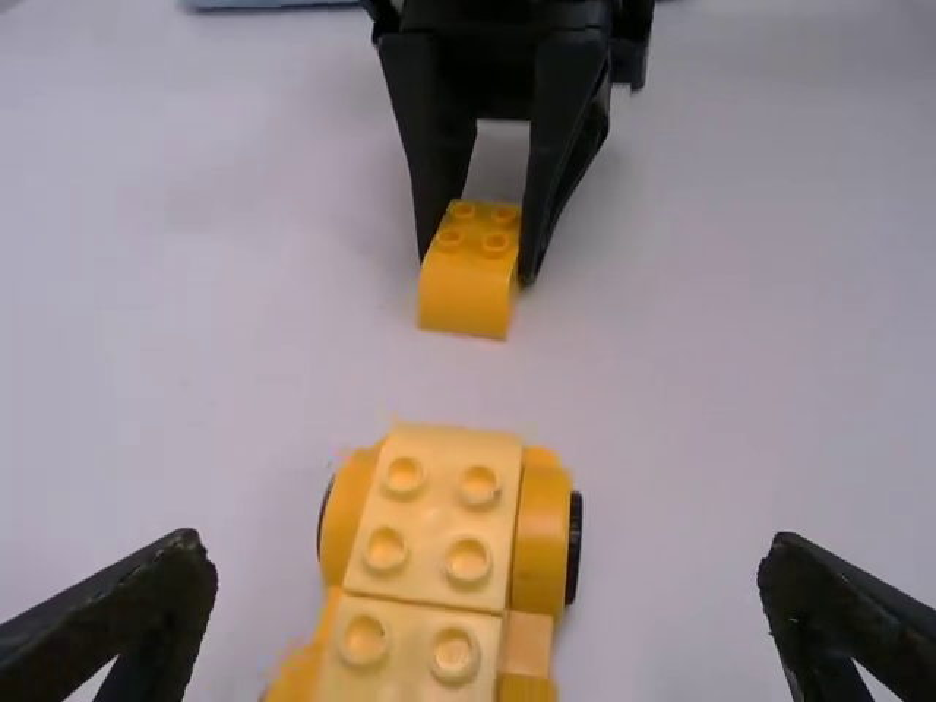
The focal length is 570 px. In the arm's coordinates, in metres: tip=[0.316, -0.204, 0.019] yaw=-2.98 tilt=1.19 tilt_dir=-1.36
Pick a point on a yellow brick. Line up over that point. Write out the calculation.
Yellow brick: at (391, 651)
Spot straight below the gripper: (493, 597)
Offset right in the picture ≈ -0.019 m
Offset up in the picture ≈ -0.009 m
Picture right, in the arm's axes = (cos(yaw), sin(yaw)) = (cos(-2.98), sin(-2.98)) = (-0.987, -0.161)
Picture up, in the arm's axes = (-sin(yaw), cos(yaw)) = (0.161, -0.987)
Move = offset right × picture right + offset up × picture up = -0.019 × (-0.987, -0.161) + (-0.009) × (0.161, -0.987) = (0.017, 0.012) m
New position = tip + move = (0.316, -0.204) + (0.017, 0.012) = (0.333, -0.192) m
Distance to move = √(0.017² + 0.012²) = 0.021 m
Lined up before moving (within 0.02 m)? 0.021 ≥ 0.02, so no
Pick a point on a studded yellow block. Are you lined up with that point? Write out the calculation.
Studded yellow block: at (470, 263)
Spot straight below the gripper: (493, 597)
Offset right in the picture ≈ -0.007 m
Offset up in the picture ≈ 0.116 m
Picture right, in the arm's axes = (cos(yaw), sin(yaw)) = (cos(-2.98), sin(-2.98)) = (-0.987, -0.161)
Picture up, in the arm's axes = (-sin(yaw), cos(yaw)) = (0.161, -0.987)
Move = offset right × picture right + offset up × picture up = -0.007 × (-0.987, -0.161) + 0.116 × (0.161, -0.987) = (0.026, -0.113) m
New position = tip + move = (0.316, -0.204) + (0.026, -0.113) = (0.342, -0.317) m
Distance to move = √(0.026² + (-0.113)²) = 0.116 m
Lined up (within 0.02 m)? 0.116 ≥ 0.02, so no
